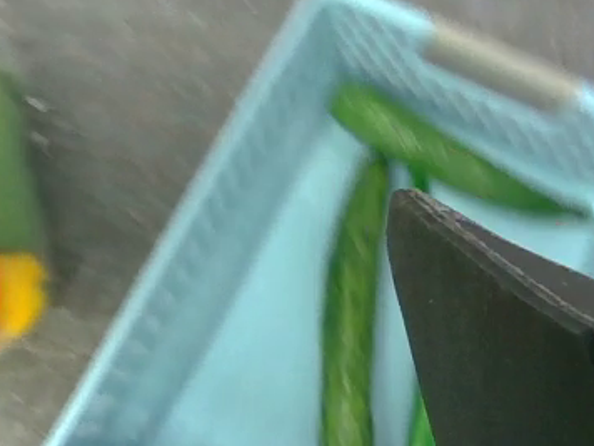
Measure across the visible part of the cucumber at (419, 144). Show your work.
Physical size: about 13.2 cm
Endpoints: (334, 96), (541, 214)
Apparent size = sqrt((541 - 334)^2 + (214 - 96)^2) = 238 px
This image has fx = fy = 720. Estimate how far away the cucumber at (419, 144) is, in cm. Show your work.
Depth = focal length * physical size / apparent size = 720 * 13.2 / 238 = 39.9 cm
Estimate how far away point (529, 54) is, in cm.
45.7
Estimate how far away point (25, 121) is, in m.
0.466
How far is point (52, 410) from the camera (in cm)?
40.3
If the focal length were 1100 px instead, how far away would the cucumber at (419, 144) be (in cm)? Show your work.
Depth = focal length * physical size / apparent size = 1100 * 13.2 / 238 = 61.0 cm
